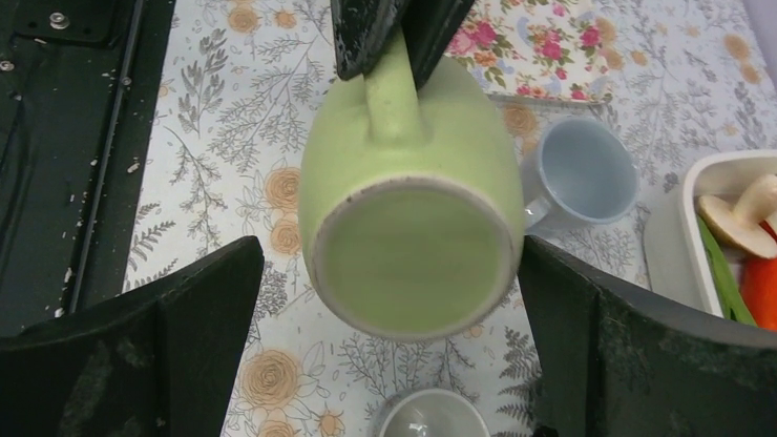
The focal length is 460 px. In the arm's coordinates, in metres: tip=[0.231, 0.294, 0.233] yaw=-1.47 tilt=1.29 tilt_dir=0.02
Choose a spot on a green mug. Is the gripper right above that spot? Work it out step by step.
Green mug: at (413, 222)
Going straight down, the gripper lands at: (388, 245)
Offset right in the picture: about -0.002 m
Offset up in the picture: about -0.004 m
Picture right, in the arm's axes = (cos(yaw), sin(yaw)) = (cos(-1.47), sin(-1.47)) = (0.101, -0.995)
Picture up, in the arm's axes = (-sin(yaw), cos(yaw)) = (0.995, 0.101)
Move = offset right * picture right + offset up * picture up = -0.002 * (0.101, -0.995) + (-0.004) * (0.995, 0.101) = (-0.004, 0.002) m
Target = tip + move = (0.231, 0.294) + (-0.004, 0.002) = (0.227, 0.296) m
Distance to move = sqrt((-0.004)^2 + 0.002^2) = 0.004 m
Lined up (within 0.02 m)? 0.004 < 0.02, so yes
